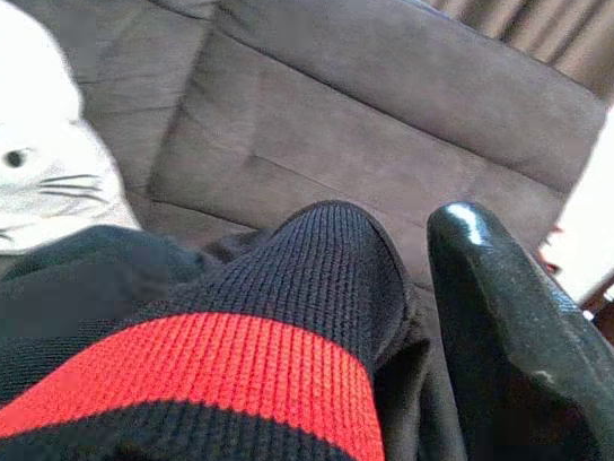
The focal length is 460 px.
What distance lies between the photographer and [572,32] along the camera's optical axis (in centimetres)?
115.1

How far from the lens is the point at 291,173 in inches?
33.20

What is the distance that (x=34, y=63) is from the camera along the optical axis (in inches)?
20.17

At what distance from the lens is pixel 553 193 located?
3.273 feet

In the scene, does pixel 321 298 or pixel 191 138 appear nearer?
pixel 321 298

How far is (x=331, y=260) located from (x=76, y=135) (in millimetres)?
532

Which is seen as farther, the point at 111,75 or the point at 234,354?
the point at 111,75

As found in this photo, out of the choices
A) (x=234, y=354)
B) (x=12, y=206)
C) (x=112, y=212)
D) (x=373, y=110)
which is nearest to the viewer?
(x=234, y=354)

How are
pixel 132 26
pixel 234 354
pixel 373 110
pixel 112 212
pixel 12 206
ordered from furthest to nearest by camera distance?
pixel 373 110 → pixel 132 26 → pixel 112 212 → pixel 12 206 → pixel 234 354

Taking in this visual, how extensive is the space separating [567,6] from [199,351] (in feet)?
4.463

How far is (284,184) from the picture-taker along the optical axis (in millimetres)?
845

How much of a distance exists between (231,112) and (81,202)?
343 millimetres

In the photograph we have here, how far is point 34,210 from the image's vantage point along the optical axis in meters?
0.512

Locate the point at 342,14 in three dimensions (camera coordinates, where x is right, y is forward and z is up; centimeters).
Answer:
(6.4, 81.9, 38.5)

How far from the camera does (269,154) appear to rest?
2.729ft

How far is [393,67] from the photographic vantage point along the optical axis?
851mm

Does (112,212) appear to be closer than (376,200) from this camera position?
Yes

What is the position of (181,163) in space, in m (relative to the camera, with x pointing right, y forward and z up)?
(-0.224, 0.822, 0.120)

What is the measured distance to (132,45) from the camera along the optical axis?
752 millimetres

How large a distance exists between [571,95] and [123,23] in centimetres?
87.3

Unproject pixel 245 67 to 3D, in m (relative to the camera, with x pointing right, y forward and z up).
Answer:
(-0.108, 0.811, 0.287)

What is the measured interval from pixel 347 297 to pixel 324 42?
2.710ft

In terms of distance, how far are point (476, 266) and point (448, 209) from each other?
23 millimetres
